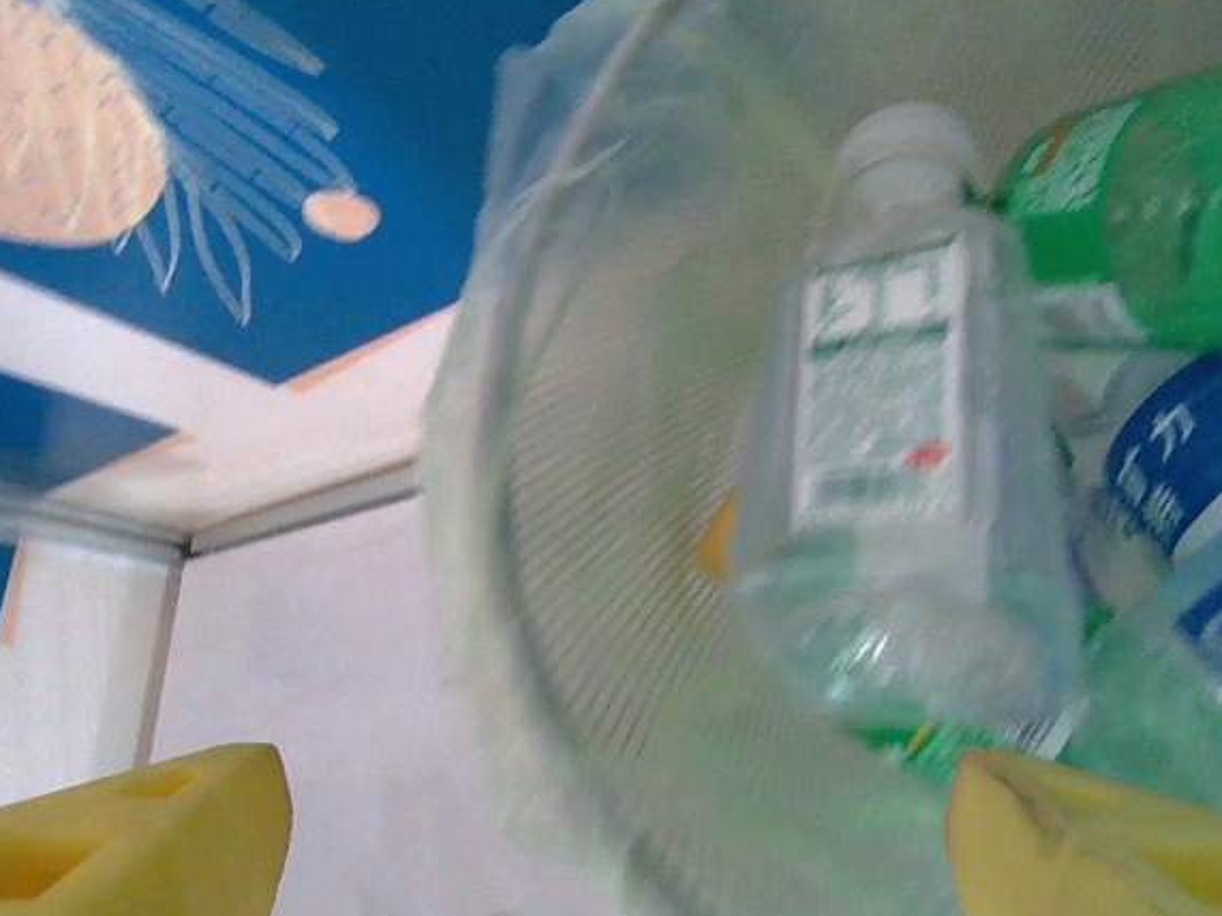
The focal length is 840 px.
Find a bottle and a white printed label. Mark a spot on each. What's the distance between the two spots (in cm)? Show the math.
Bottle: pixel (1150, 202), depth: about 17.3 cm
White printed label: pixel (878, 420), depth: about 15.0 cm
Offset in the image plane: about 8.0 cm
Depth offset = 17.3 - 15.0 = 2.3 cm
Straight-line distance = sqrt(offset in the image plane^2 + depth offset^2) = sqrt(8.0^2 + 2.3^2) = 8.3 cm
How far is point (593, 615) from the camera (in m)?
0.189
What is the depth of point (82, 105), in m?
0.334
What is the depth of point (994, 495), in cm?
13.7
